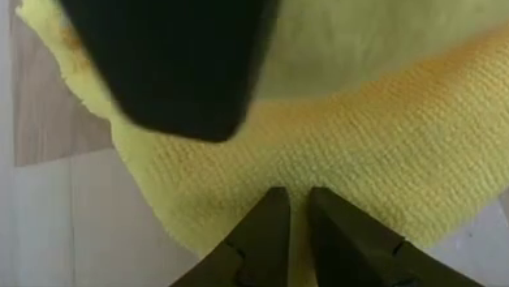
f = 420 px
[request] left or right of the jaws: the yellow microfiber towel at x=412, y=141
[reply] right
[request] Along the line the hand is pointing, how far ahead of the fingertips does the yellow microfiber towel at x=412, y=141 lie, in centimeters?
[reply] 0.6
